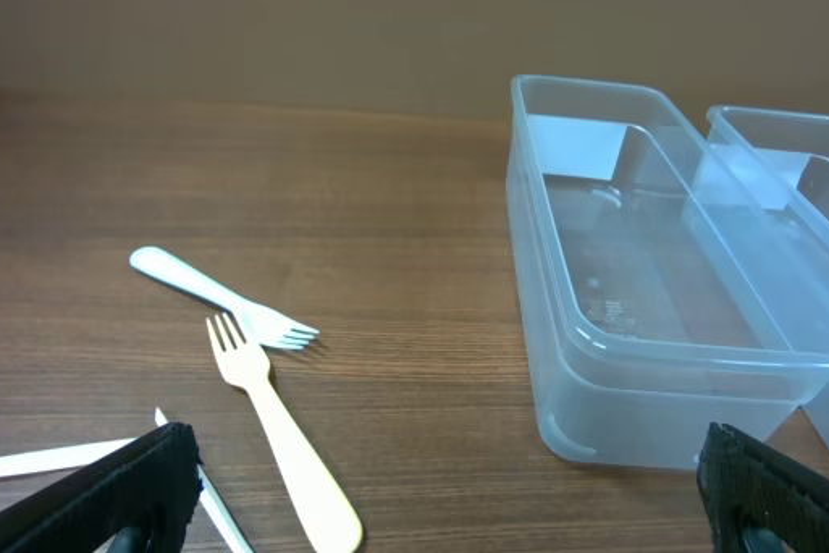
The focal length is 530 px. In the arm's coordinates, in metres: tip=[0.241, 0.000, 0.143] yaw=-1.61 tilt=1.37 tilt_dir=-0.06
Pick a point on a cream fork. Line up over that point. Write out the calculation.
Cream fork: at (324, 506)
Where the gripper would land: below the picture
Offset right in the picture ≈ -0.044 m
Offset up in the picture ≈ 0.066 m
Picture right, in the arm's axes = (cos(yaw), sin(yaw)) = (cos(-1.61), sin(-1.61)) = (-0.039, -0.999)
Picture up, in the arm's axes = (-sin(yaw), cos(yaw)) = (0.999, -0.039)
Move = offset right · picture right + offset up · picture up = -0.044 · (-0.039, -0.999) + 0.066 · (0.999, -0.039) = (0.068, 0.041) m
Target = tip + move = (0.241, 0.000) + (0.068, 0.041) = (0.309, 0.041) m
Length of the move = √(0.068² + 0.041²) = 0.079 m
Lined up before moving (within 0.02 m)? 0.079 ≥ 0.02, so no
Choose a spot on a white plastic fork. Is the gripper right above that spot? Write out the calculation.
White plastic fork: at (280, 333)
Where the gripper would land: below the picture
Offset right in the picture ≈ -0.090 m
Offset up in the picture ≈ 0.171 m
Picture right, in the arm's axes = (cos(yaw), sin(yaw)) = (cos(-1.61), sin(-1.61)) = (-0.039, -0.999)
Picture up, in the arm's axes = (-sin(yaw), cos(yaw)) = (0.999, -0.039)
Move = offset right · picture right + offset up · picture up = -0.090 · (-0.039, -0.999) + 0.171 · (0.999, -0.039) = (0.174, 0.083) m
Target = tip + move = (0.241, 0.000) + (0.174, 0.083) = (0.415, 0.083) m
Length of the move = √(0.174² + 0.083²) = 0.193 m
Lined up (within 0.02 m)? 0.193 ≥ 0.02, so no
